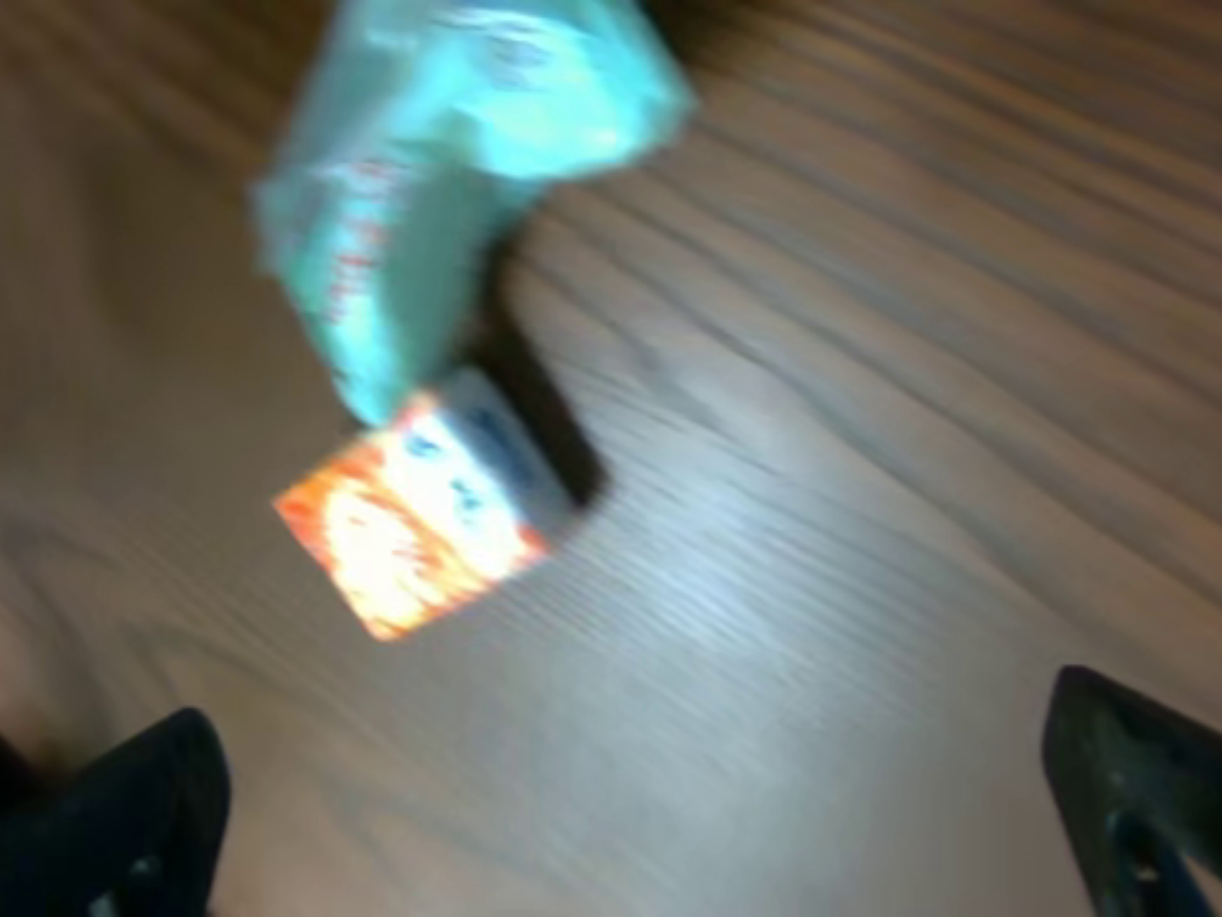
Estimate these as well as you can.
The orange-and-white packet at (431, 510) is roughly 51 millimeters across.
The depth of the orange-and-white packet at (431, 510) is 215 millimeters.
